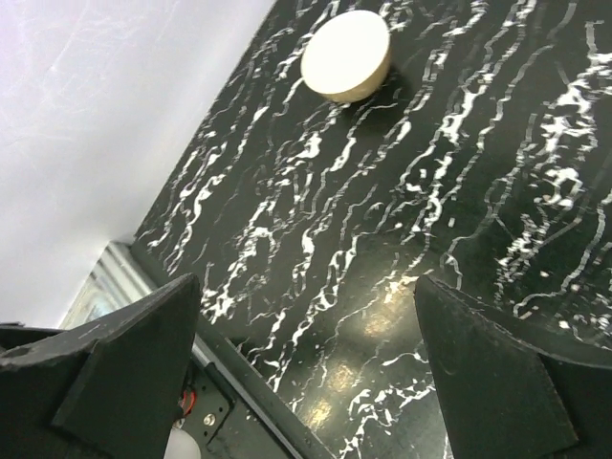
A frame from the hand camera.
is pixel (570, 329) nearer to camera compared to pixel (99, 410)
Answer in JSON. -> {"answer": false}
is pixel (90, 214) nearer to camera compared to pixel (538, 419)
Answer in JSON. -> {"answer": false}
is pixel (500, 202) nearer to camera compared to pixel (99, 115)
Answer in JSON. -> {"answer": true}
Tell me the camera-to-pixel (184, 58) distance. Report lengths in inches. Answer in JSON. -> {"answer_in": 24.5}
